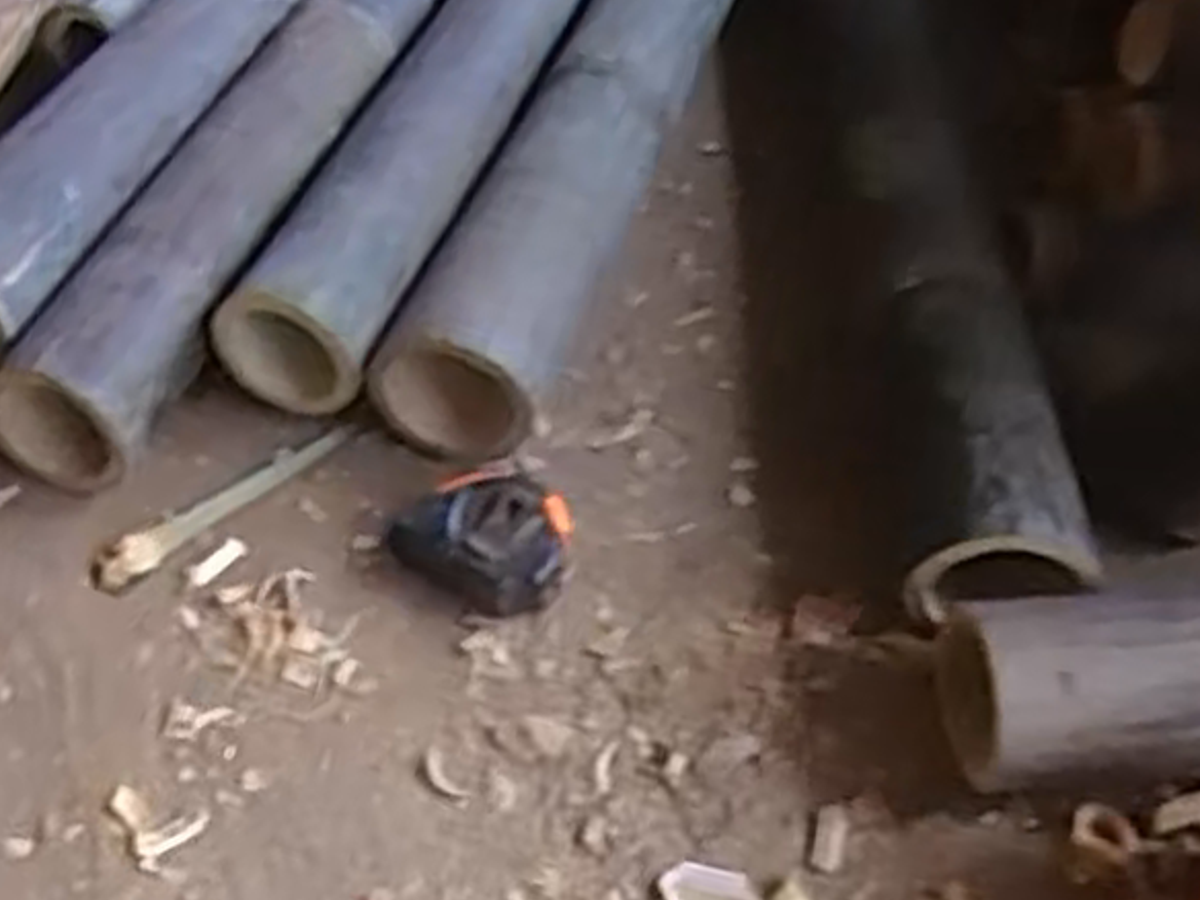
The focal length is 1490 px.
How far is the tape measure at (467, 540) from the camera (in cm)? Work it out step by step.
Endpoints: (408, 504), (553, 600)
Actual size ~ 7.9 cm
Size in the image = sqrt((553 - 408)**2 + (600 - 504)**2) = 174 px
Distance from the camera = focal length * actual size / size in the image = 1490 * 7.9 / 174 = 67.6 cm
